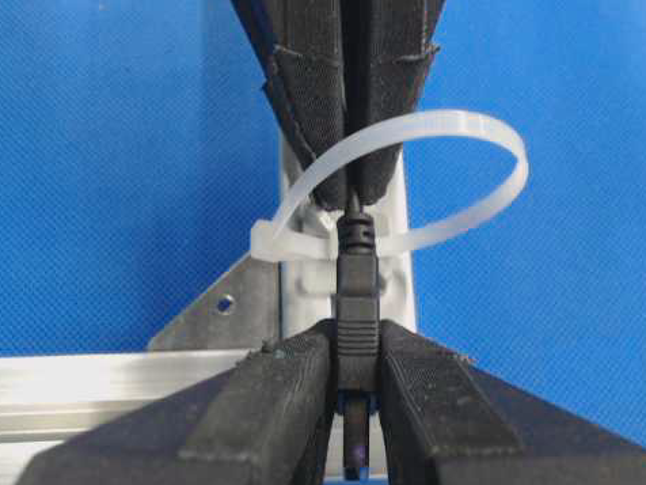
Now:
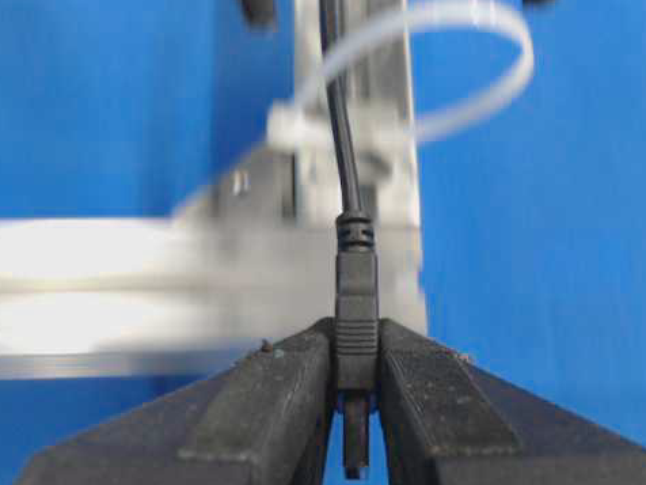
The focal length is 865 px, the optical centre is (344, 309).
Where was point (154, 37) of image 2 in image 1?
[139, 139]
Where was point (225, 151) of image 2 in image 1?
[212, 257]
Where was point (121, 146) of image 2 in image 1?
[102, 253]
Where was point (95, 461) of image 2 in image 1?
on the gripper
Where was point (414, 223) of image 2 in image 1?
hidden
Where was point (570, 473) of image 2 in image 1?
on the gripper
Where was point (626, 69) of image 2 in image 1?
[629, 168]
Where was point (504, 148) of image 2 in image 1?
[503, 252]
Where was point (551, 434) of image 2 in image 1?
on the gripper
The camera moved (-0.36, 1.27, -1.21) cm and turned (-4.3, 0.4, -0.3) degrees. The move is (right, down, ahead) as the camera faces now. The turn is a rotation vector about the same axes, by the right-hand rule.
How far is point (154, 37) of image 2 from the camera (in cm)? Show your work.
Same point in image 1: (139, 139)
Lens distortion: small
Corrected for the turn = (139, 139) rotated by (4.3, -0.4, 0.3) degrees = (130, 69)
Shift in y = 69 − 37 = 32 px
Pixels from centre = 69 − 309 = -240 px
Depth = (focal length × move down − pixels from centre × move ahead) ÷ shift = (865 × 1.27 − (-240) × (-1.21)) ÷ 32 = (1098.55 − 290.4) ÷ 32 = 808.15 ÷ 32 = 25.3 cm
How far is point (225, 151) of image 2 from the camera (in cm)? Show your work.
Same point in image 1: (212, 257)
Lens distortion: small
Corrected for the turn = (212, 257) rotated by (4.3, -0.4, 0.3) degrees = (205, 191)
Shift in y = 191 − 151 = 40 px
Pixels from centre = 191 − 309 = -118 px
Depth = (focal length × move down − pixels from centre × move ahead) ÷ shift = (865 × 1.27 − (-118) × (-1.21)) ÷ 40 = (1098.55 − 142.78) ÷ 40 = 955.77 ÷ 40 = 23.9 cm
